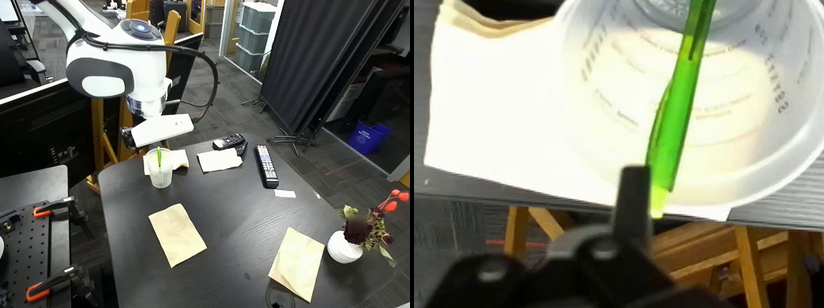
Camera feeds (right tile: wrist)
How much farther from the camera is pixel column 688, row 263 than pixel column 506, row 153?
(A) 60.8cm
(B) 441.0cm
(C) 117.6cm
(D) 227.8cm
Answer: C
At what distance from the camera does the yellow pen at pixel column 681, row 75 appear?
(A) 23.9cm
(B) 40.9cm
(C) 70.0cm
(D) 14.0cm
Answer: A
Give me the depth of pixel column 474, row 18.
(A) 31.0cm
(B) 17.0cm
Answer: A
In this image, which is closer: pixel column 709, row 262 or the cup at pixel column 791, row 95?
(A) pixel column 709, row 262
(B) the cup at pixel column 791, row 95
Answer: B
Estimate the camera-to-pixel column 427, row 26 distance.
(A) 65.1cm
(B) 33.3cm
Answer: B
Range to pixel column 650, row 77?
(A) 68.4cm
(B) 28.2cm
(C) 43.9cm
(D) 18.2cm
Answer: B
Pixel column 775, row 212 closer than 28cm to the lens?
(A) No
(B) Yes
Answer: A
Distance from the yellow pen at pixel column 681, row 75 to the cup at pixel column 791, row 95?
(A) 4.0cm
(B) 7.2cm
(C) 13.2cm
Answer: A
